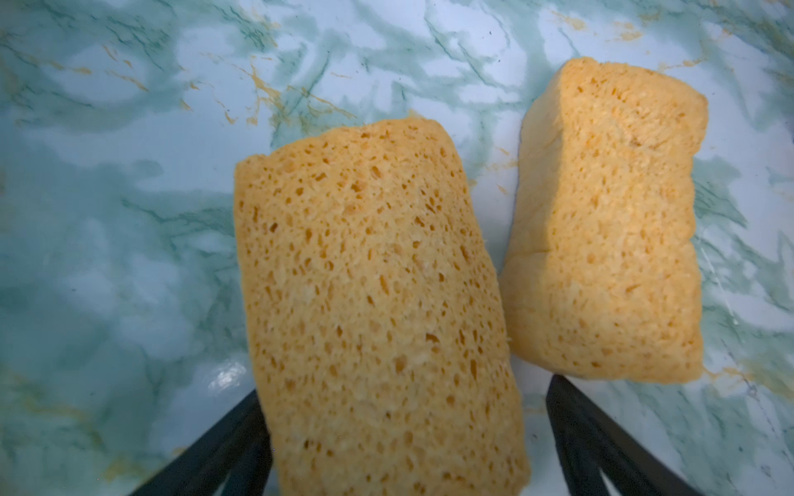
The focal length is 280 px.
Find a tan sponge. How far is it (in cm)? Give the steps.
Position in the image: (599, 280)
Edge pixels: (599, 378), (606, 63)
Apparent size = sqrt((606 - 599)^2 + (378 - 63)^2) = 315 px
Real size ≈ 10.7 cm
Distance from the camera = focal length * real size / apparent size = 280 * 10.7 / 315 = 9.5 cm
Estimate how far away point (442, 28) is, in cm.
13.8
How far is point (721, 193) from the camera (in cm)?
14.3
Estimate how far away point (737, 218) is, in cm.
14.1
